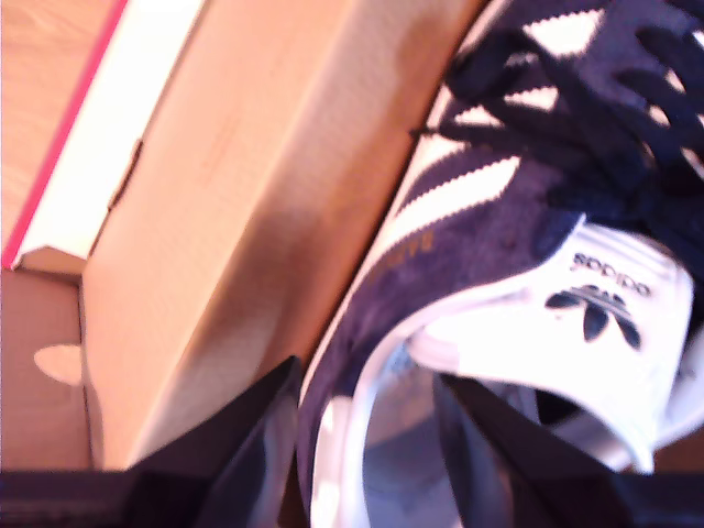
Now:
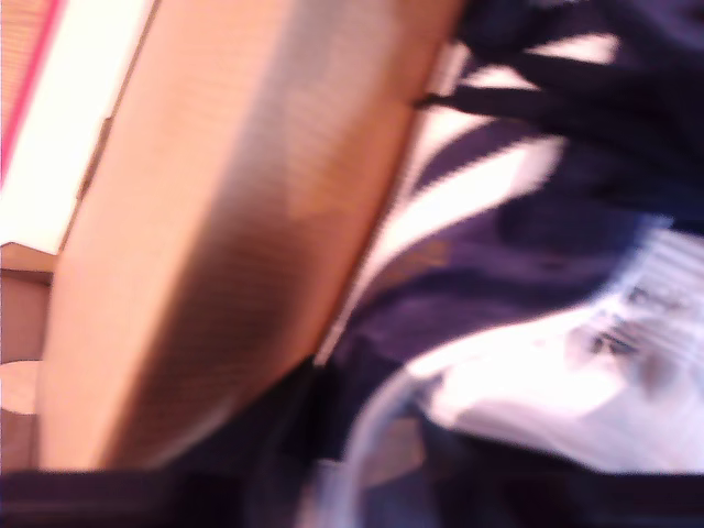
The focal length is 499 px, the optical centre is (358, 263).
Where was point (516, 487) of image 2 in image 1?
on the gripper
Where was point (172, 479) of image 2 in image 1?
on the gripper
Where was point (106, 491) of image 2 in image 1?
on the gripper
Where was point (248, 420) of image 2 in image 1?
on the gripper
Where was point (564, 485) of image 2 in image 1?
on the gripper
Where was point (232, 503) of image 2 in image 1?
on the gripper
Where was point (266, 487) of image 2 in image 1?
on the gripper
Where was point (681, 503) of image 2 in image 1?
on the gripper
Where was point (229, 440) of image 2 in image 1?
on the gripper
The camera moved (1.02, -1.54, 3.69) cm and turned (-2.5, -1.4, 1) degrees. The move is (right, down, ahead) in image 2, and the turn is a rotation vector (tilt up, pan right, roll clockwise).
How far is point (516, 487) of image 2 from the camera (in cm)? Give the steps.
In image 1: it moves with the camera, so can't triangulate
Depth ≈ 7.0 cm
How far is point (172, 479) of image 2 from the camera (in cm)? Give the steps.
In image 1: it moves with the camera, so can't triangulate
Depth ≈ 5.7 cm
